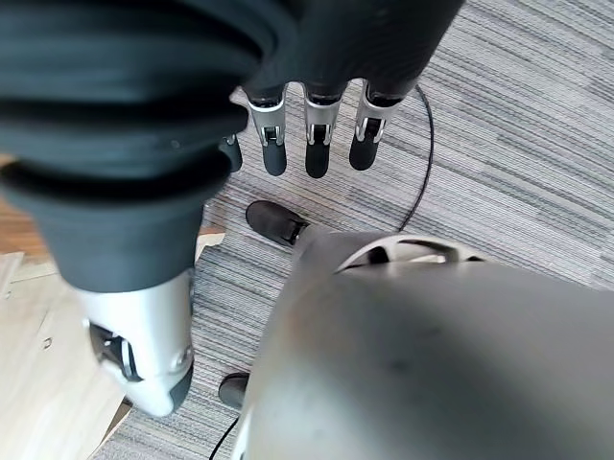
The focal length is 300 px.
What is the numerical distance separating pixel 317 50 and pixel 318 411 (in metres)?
0.08

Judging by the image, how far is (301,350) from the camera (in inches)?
3.53

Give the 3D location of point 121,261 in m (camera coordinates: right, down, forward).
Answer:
(-0.031, 0.003, 0.055)

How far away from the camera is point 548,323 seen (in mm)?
82

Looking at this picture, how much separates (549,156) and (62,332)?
774 millimetres

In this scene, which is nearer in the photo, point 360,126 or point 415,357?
point 415,357

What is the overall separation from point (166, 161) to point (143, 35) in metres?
0.02

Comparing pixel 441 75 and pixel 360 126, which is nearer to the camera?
pixel 360 126

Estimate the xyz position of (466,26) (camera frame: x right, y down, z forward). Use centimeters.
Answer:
(31.3, -39.2, 54.3)

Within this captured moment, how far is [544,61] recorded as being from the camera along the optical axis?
0.55m

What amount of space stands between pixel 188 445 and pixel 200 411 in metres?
0.07

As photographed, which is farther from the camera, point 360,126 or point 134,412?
point 134,412

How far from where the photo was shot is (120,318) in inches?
2.43

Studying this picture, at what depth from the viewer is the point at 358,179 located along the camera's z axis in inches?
22.07

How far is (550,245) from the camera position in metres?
0.58

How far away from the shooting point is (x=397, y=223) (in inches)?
22.44

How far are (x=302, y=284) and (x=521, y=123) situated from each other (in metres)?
0.64

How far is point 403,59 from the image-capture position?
0.08 meters

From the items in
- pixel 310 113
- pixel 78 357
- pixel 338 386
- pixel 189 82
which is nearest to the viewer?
pixel 189 82

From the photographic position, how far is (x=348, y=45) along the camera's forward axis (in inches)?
2.65

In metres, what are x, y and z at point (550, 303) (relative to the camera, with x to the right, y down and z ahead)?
(0.078, 0.018, 0.092)

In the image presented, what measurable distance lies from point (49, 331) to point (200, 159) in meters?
0.24

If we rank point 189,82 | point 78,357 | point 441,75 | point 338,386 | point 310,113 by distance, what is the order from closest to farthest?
point 189,82
point 338,386
point 310,113
point 78,357
point 441,75
